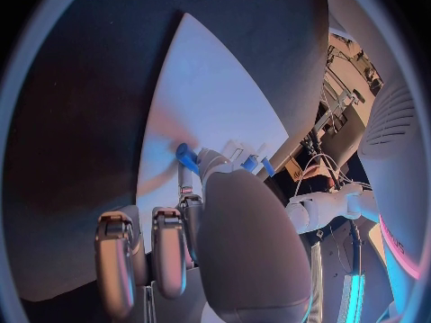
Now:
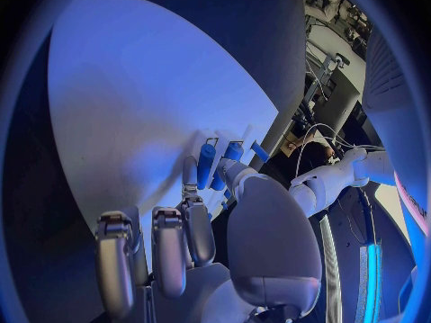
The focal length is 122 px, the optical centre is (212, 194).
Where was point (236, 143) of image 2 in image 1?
[253, 156]
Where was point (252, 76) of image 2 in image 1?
[274, 108]
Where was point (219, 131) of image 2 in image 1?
[242, 144]
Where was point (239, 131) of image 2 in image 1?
[255, 146]
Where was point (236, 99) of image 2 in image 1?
[259, 123]
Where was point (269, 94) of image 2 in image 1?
[283, 122]
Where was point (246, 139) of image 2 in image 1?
[260, 154]
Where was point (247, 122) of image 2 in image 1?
[263, 141]
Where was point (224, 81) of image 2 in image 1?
[255, 110]
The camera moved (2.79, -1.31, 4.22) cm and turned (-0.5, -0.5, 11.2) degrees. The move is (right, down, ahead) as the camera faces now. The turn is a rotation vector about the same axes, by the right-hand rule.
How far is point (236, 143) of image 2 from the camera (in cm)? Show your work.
In image 1: (253, 156)
Lens distortion: too large to triangulate
Estimated depth ≈ 14.7 cm
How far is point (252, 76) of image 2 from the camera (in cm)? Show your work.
In image 1: (274, 108)
Lens distortion: too large to triangulate
Estimated depth ≈ 11.5 cm
